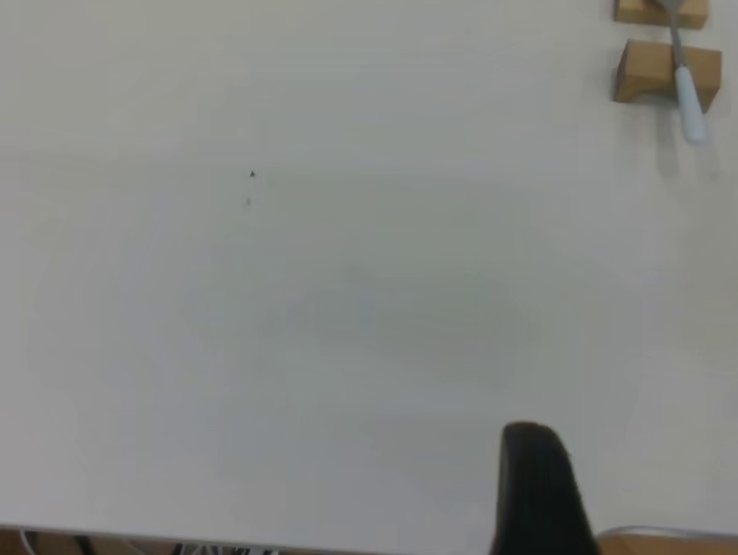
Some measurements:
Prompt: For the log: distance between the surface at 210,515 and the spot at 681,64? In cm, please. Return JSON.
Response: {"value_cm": 41.2}

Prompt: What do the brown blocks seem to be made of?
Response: They seem to be made of wood.

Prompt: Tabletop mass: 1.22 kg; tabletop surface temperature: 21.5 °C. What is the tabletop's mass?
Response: 1.22 kg

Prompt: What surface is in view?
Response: It is a mostly bare, white tabletop with a few small dark specks.

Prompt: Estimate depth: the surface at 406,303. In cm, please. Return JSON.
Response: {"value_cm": 53.1}

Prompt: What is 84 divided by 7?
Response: 12

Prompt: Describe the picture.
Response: A mostly empty white tabletop is seen from above, with a utensil with a pale handle resting on brown blocks at the top right and a dark, blurry shape at the bottom.

